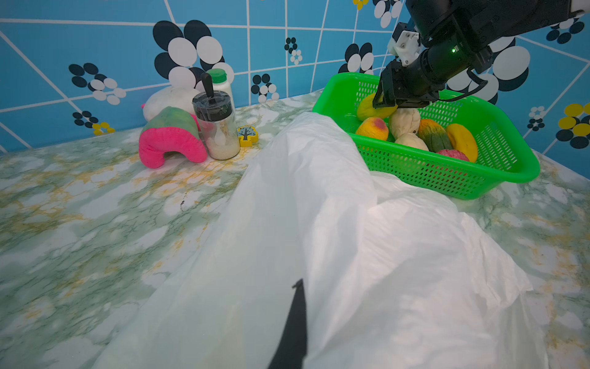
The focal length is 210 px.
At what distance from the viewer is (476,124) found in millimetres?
476

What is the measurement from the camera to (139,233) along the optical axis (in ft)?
1.01

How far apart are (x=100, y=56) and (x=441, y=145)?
711 millimetres

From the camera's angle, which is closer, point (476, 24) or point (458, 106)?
point (476, 24)

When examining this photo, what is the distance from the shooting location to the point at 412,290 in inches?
2.67

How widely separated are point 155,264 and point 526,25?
0.51 metres

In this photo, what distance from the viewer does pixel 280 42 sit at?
21.78 inches

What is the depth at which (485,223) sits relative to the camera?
1.195 feet

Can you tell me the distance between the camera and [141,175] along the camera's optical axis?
1.254 feet

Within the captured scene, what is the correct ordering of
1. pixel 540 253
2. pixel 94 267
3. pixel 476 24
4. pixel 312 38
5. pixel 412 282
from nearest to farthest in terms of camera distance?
pixel 412 282 → pixel 476 24 → pixel 94 267 → pixel 540 253 → pixel 312 38

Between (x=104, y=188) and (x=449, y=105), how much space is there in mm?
729

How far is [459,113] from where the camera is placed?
495mm

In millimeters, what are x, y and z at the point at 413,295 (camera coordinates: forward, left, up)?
(66, -35, -37)

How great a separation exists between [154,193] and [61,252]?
0.409 feet

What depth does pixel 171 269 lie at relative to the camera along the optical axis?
27.8 centimetres

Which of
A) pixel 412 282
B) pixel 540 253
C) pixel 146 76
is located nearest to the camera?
pixel 412 282

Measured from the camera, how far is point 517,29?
22.1 centimetres

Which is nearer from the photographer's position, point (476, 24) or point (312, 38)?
point (476, 24)

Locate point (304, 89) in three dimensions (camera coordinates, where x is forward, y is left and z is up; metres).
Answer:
(0.674, 0.001, 0.256)

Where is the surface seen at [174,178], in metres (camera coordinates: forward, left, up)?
(0.383, 0.243, -0.009)

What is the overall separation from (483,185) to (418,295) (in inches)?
14.91

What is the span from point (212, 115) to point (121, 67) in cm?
26.5

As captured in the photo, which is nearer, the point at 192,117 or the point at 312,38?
the point at 192,117
